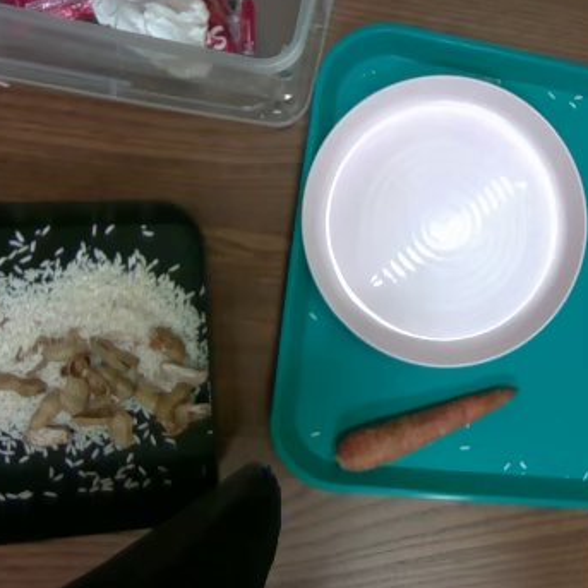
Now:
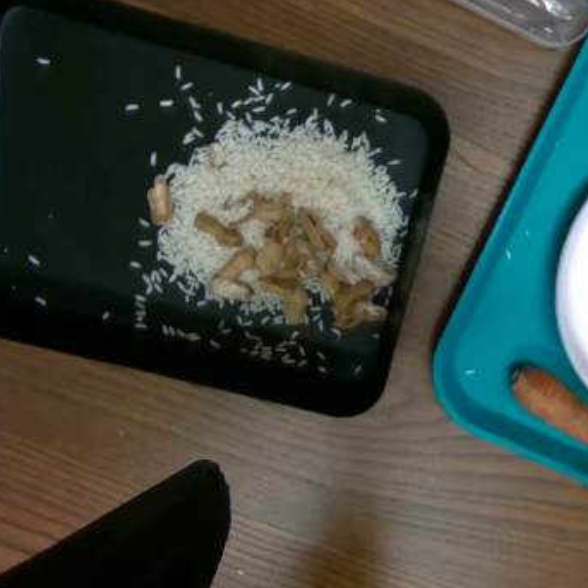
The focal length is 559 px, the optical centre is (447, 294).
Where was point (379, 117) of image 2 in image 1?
[146, 232]
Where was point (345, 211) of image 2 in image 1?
[137, 328]
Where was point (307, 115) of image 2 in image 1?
[76, 250]
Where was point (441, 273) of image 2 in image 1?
[255, 355]
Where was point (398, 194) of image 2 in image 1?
[188, 295]
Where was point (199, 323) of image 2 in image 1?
[28, 479]
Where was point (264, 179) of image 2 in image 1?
[50, 321]
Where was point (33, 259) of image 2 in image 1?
out of view
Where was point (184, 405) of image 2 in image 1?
[38, 566]
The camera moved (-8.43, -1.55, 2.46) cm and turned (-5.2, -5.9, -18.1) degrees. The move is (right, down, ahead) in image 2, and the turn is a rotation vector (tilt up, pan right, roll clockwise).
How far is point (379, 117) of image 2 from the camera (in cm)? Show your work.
In image 1: (146, 232)
Lens distortion: small
Corrected for the turn = (146, 232) rotated by (5.2, 5.9, 18.1) degrees = (251, 105)
Disparity in x = 251 − 379 = -128 px
Pixels from centre = 251 − 447 = -196 px
Depth = (focal length × move right − pixels from centre × move ahead) / disparity = (559 × (-8.43) − (-196) × 2.46) / (-128) = (-4712.37 − (-482.16)) / (-128) = -4230.21 / (-128) = 33.0 cm
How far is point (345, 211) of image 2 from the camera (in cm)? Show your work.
In image 1: (137, 328)
Lens distortion: small
Corrected for the turn = (137, 328) rotated by (5.2, 5.9, 18.1) degrees = (218, 193)
Disparity in x = 218 − 345 = -127 px
Pixels from centre = 218 − 447 = -229 px
Depth = (focal length × move right − pixels from centre × move ahead) / disparity = (559 × (-8.43) − (-229) × 2.46) / (-127) = (-4712.37 − (-563.34)) / (-127) = -4149.03 / (-127) = 32.7 cm
